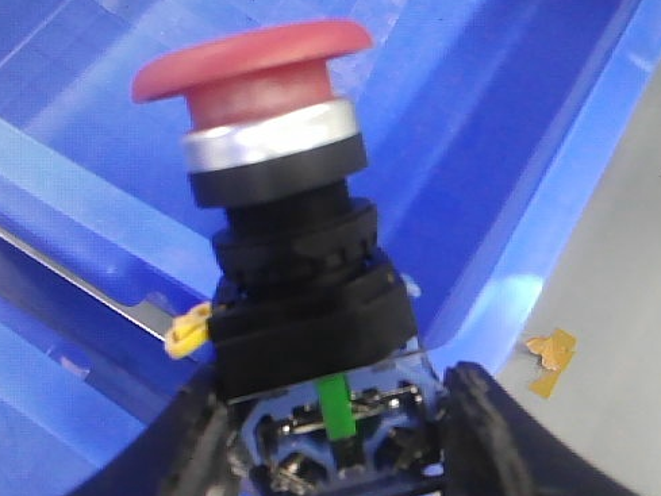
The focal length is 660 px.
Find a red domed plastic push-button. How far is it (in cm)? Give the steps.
Position in the image: (262, 73)
Edges: (165, 98), (367, 48)
Apparent size = √((367 - 165)² + (98 - 48)²) = 208 px
Physical size ≈ 3.3 cm
Distance = focal length · physical size / apparent size = 660 · 3.3 / 208 = 10.5 cm
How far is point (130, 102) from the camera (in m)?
0.396
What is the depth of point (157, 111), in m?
0.395
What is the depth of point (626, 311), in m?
1.218
